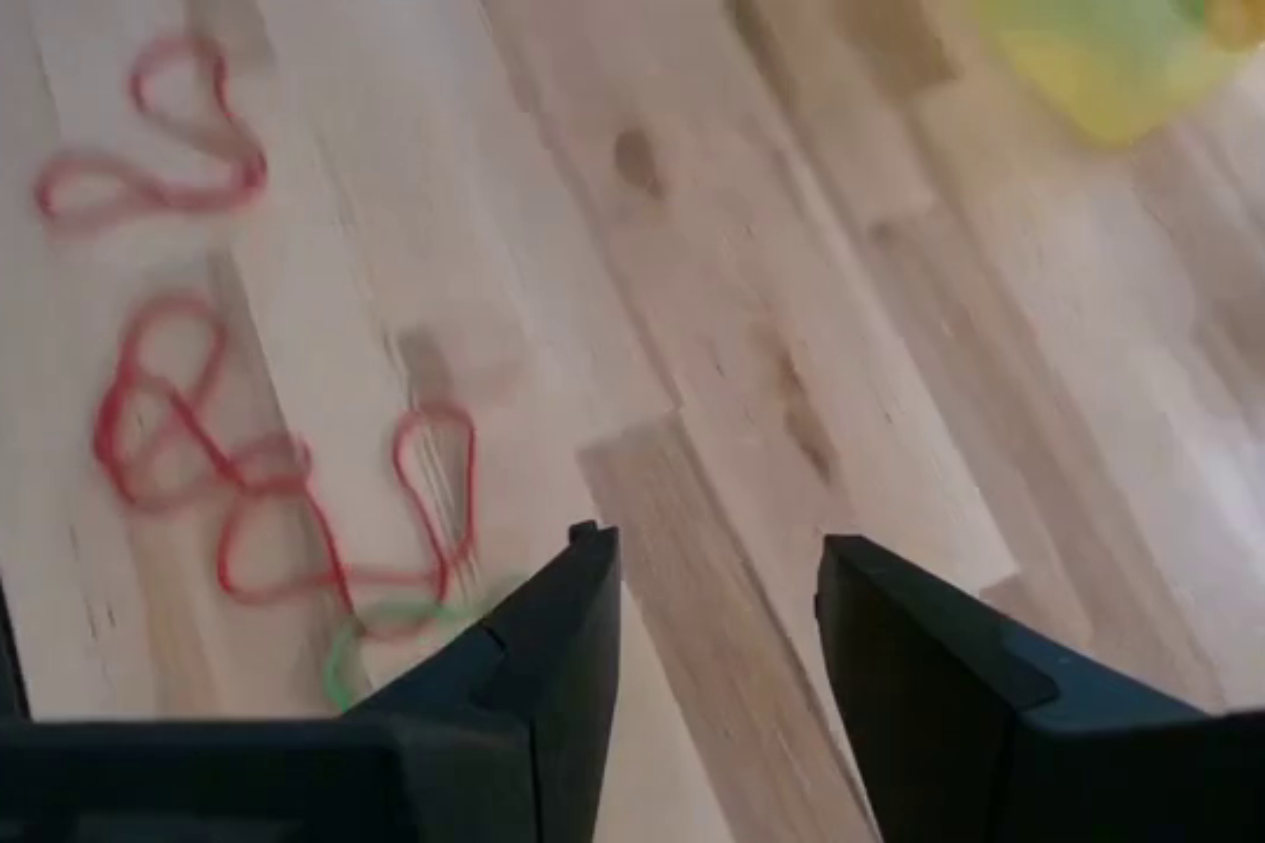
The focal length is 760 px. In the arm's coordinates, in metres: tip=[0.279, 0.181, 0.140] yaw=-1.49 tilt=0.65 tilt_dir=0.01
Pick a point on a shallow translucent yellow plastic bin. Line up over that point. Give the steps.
Shallow translucent yellow plastic bin: pixel (1123, 59)
Where the gripper would land: (667, 608)
Offset right in the image ≈ 0.207 m
Offset up in the image ≈ 0.242 m
Image right, in the arm's axes = (cos(yaw), sin(yaw)) = (cos(-1.49), sin(-1.49)) = (0.081, -0.997)
Image up, in the arm's axes = (-sin(yaw), cos(yaw)) = (0.997, 0.081)
Move = offset right × image right + offset up × image up = 0.207 × (0.081, -0.997) + 0.242 × (0.997, 0.081) = (0.258, -0.187) m
New position = tip + move = (0.279, 0.181) + (0.258, -0.187) = (0.537, -0.006) m
Distance to move = √(0.258² + (-0.187)²) = 0.319 m
Lined up already (within 0.02 m)? 0.319 ≥ 0.02, so no
